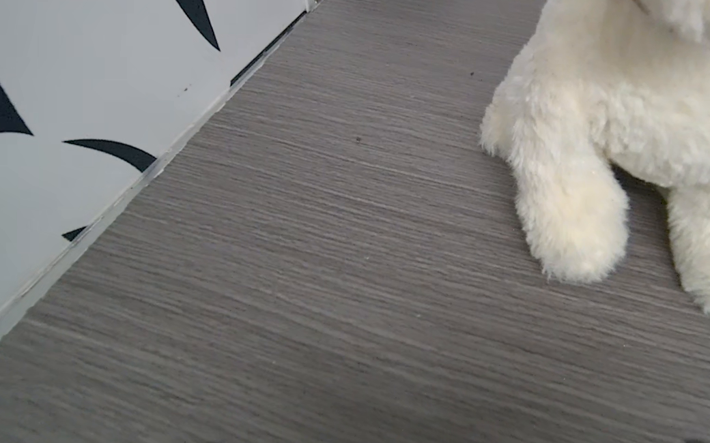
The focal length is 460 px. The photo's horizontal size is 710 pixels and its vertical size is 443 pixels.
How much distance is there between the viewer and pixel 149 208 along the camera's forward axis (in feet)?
0.848

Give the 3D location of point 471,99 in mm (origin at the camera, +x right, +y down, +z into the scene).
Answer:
(79, -76, 293)

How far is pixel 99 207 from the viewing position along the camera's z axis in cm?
31.9

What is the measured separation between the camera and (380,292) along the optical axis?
207 millimetres

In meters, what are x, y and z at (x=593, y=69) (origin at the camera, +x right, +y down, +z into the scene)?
(0.089, -0.053, 0.156)

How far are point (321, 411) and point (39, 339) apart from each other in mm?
121

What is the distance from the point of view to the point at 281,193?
25.5 cm

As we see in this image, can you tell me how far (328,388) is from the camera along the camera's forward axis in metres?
0.183

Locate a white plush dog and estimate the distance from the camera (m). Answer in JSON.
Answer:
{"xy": [663, 101], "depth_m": 0.141}

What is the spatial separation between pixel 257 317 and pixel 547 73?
6.06 inches

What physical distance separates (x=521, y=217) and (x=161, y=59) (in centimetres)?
26.1

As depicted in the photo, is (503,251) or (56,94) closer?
(503,251)

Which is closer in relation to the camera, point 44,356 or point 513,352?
point 513,352

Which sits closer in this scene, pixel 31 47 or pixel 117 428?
pixel 117 428

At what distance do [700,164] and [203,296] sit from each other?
20.8 centimetres

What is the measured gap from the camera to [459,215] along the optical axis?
9.03 inches

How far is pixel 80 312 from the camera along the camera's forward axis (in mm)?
221

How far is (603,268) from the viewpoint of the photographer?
186 millimetres
